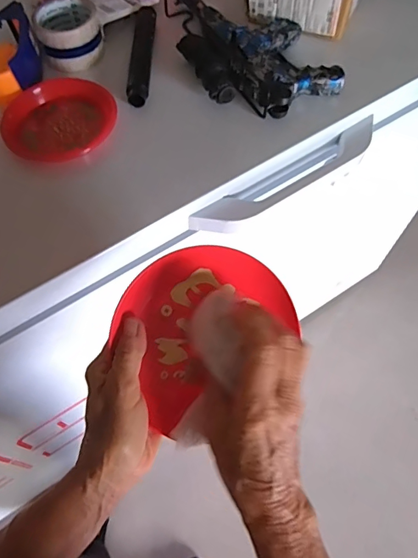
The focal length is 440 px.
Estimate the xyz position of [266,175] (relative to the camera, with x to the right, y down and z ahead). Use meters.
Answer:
(0.071, -0.129, 0.542)

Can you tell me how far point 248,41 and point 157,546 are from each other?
1.138 metres

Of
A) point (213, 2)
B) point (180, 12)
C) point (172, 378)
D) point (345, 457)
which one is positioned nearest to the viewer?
point (172, 378)

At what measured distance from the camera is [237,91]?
1.801 feet

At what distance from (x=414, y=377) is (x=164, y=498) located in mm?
775

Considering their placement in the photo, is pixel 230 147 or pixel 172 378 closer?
pixel 172 378

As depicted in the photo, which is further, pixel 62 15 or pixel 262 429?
pixel 62 15

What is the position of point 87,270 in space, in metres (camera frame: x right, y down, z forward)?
(-0.133, -0.010, 0.471)

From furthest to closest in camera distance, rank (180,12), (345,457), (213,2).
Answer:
(345,457), (213,2), (180,12)

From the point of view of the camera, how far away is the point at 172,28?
2.107ft

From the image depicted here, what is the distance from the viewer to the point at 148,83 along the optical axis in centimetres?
56.2

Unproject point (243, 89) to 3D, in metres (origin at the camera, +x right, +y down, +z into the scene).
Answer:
(0.044, -0.244, 0.552)

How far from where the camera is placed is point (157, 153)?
56.7cm

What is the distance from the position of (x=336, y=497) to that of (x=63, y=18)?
142.8 cm

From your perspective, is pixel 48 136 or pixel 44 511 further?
pixel 48 136

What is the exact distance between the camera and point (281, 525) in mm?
290

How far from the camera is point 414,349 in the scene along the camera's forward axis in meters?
1.341

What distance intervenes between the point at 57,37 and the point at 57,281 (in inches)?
13.53

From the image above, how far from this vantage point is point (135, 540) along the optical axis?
1132mm

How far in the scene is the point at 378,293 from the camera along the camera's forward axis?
1474 millimetres

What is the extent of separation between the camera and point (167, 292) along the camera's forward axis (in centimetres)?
34.4

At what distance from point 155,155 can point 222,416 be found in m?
0.375

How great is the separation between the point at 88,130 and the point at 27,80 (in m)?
0.147
